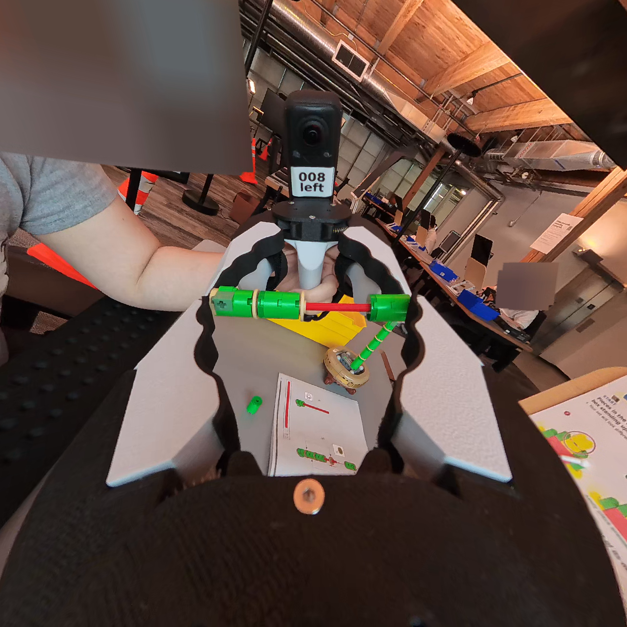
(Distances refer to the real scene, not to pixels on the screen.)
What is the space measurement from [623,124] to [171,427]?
394.1 centimetres

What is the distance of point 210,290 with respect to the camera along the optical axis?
0.517 feet

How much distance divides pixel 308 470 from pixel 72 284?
0.555 meters

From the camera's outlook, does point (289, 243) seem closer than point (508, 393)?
No

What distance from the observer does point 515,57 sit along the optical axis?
6.901 feet

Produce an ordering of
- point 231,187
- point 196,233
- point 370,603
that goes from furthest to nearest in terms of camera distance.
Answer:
point 231,187, point 196,233, point 370,603

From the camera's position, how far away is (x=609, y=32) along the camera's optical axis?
201.3 cm

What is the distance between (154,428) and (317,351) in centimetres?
53.9

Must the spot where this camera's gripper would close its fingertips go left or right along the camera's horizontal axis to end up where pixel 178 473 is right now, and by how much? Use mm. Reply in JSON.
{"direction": "left", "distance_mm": 30}

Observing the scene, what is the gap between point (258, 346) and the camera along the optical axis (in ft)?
1.686

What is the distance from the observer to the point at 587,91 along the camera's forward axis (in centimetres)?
220.4

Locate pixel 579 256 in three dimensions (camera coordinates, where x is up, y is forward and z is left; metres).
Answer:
(1.057, 4.849, -4.909)

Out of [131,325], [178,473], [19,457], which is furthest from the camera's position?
[131,325]

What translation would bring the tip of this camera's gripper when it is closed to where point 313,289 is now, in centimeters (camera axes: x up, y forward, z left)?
(0.9, 9.7, -0.2)

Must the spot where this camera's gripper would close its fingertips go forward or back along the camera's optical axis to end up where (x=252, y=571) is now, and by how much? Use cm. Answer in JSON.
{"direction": "back", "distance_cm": 11.2}

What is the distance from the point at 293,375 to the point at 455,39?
6.090 meters

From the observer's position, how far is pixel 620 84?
85.72 inches

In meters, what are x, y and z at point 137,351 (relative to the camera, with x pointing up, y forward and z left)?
(-0.051, 0.351, 0.235)

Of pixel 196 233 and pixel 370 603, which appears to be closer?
pixel 370 603

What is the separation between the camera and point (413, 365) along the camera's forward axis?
87 millimetres

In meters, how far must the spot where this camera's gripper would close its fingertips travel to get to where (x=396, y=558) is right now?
0.123

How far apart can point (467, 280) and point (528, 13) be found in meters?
2.017

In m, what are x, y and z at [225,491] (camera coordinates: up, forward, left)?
(-0.034, 0.051, 0.017)

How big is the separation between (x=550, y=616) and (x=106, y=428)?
9.2cm

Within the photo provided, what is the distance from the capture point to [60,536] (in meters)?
0.049

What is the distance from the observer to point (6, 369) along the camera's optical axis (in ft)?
0.861

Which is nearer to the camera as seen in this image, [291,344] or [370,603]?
[370,603]
